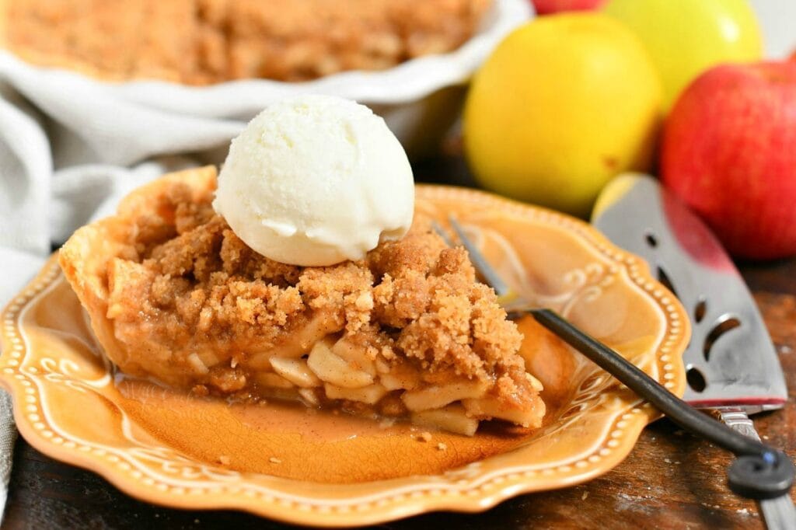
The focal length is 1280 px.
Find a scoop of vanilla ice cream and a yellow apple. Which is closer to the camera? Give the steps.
Scoop of vanilla ice cream: pixel (316, 181), depth ≈ 33.3 cm
Yellow apple: pixel (562, 111), depth ≈ 43.2 cm
Depths: 33.3 < 43.2
Answer: scoop of vanilla ice cream
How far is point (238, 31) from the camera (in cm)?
46.3
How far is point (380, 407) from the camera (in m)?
0.336
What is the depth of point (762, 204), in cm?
42.1
